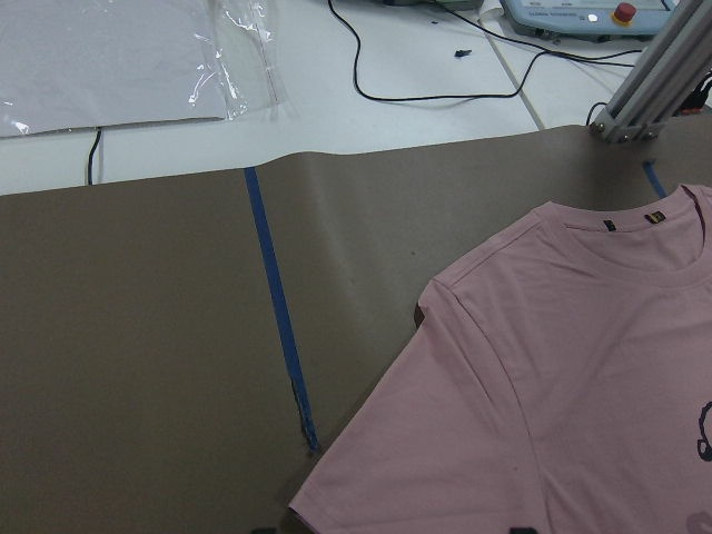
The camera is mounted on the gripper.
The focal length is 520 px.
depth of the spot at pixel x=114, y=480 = 330 mm
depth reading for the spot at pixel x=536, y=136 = 537 mm
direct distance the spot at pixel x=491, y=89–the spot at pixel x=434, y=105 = 96 mm
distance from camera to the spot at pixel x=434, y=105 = 699 mm
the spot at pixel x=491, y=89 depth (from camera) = 731 mm
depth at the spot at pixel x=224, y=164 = 599 mm
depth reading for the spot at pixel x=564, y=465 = 371 mm
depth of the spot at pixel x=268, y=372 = 378 mm
